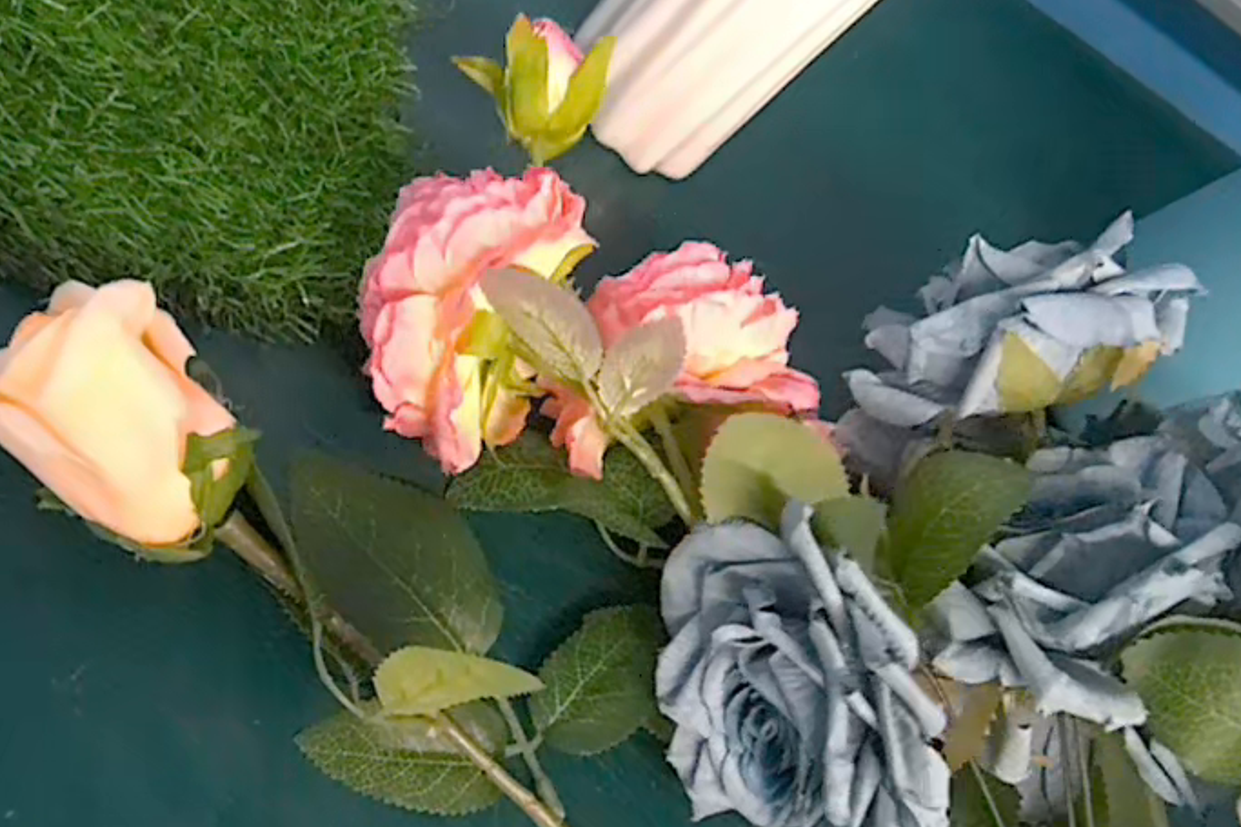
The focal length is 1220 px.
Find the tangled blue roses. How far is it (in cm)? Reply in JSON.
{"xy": [796, 687], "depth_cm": 28.5}
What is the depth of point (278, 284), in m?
0.311
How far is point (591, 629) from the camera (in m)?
0.334
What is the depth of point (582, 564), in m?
0.351
